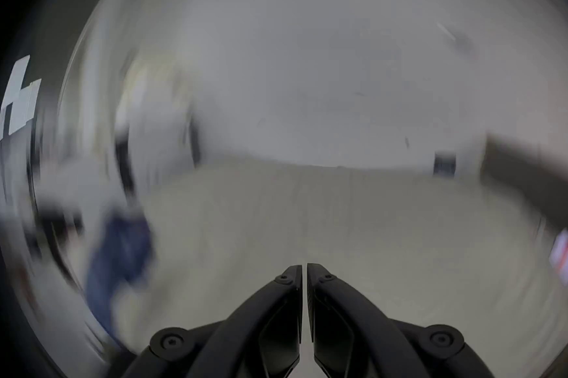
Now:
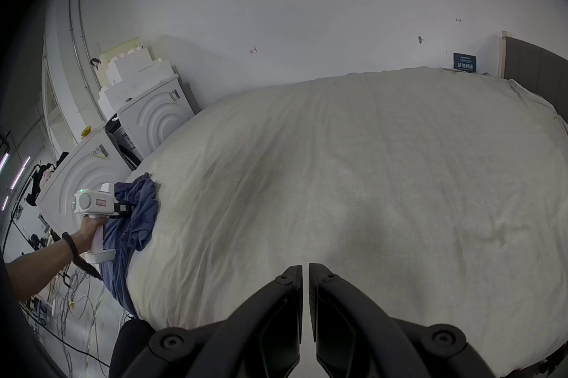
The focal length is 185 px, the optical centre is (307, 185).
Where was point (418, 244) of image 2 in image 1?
hidden
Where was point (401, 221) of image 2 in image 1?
hidden
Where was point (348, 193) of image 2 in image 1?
hidden
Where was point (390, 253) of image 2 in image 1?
hidden
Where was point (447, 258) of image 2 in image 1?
hidden
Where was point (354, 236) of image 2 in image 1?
hidden
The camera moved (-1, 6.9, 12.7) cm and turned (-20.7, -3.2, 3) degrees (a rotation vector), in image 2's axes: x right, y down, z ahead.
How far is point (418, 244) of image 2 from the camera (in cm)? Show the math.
Match in image 1: hidden, so can't triangulate
Depth by eye ≈ 19.8 cm
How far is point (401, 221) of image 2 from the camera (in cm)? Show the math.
Match in image 1: hidden, so can't triangulate
Depth by eye ≈ 22.5 cm
